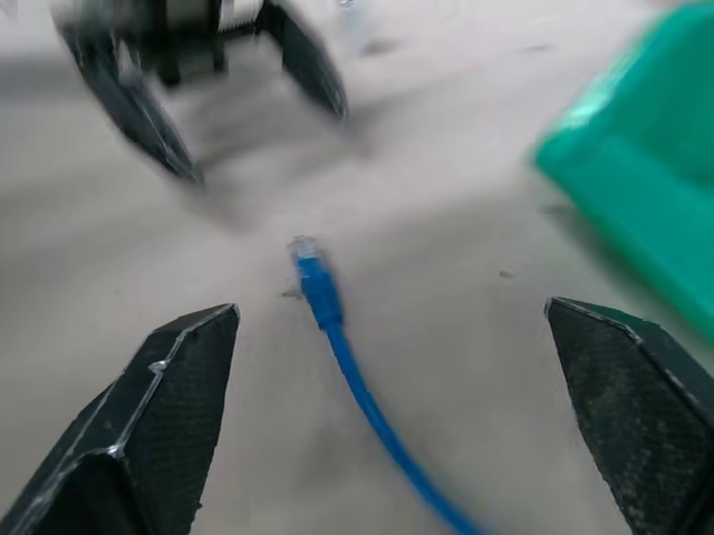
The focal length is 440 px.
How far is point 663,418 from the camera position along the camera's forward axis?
0.210ft

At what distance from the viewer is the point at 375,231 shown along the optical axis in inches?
7.36

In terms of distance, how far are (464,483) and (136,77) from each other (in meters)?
0.195

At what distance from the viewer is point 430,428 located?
0.130 meters

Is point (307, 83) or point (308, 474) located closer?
point (308, 474)

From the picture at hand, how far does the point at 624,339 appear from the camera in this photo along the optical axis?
0.073 m

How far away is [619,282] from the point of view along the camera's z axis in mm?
159

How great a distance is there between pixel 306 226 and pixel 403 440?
98 mm

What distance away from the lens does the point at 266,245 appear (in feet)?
0.597

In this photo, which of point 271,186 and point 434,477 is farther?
point 271,186

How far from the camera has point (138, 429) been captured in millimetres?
60

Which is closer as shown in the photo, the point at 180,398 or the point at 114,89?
the point at 180,398

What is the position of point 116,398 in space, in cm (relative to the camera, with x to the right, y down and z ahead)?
(-3.4, 1.9, 6.3)

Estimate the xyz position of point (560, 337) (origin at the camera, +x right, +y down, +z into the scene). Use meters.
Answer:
(0.046, 0.015, 0.095)

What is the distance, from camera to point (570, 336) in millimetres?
91

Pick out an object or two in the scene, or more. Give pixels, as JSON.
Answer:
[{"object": "cable", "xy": [334, 322]}]
